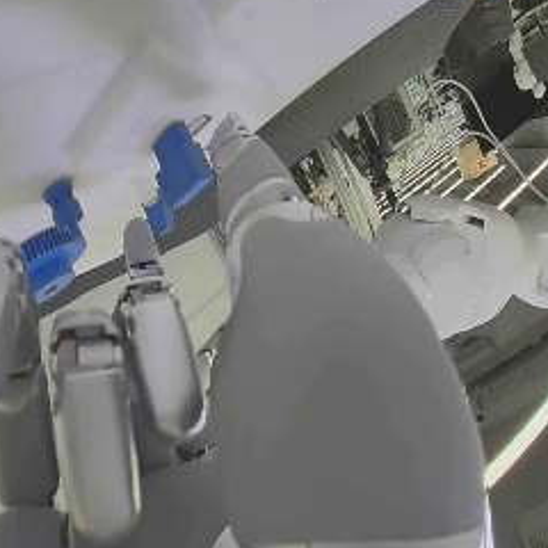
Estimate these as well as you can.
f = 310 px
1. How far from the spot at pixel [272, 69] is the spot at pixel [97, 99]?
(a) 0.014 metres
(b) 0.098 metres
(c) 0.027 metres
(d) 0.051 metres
(b)
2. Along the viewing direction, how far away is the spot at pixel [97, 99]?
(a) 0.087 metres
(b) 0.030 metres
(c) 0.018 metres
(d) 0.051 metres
(a)
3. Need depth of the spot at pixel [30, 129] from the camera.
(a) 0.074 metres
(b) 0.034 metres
(a)
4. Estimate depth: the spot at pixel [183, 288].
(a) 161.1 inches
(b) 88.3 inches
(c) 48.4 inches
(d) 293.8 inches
(c)
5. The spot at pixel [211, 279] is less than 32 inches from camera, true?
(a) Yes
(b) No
(b)
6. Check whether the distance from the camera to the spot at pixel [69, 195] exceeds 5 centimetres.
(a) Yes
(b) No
(a)
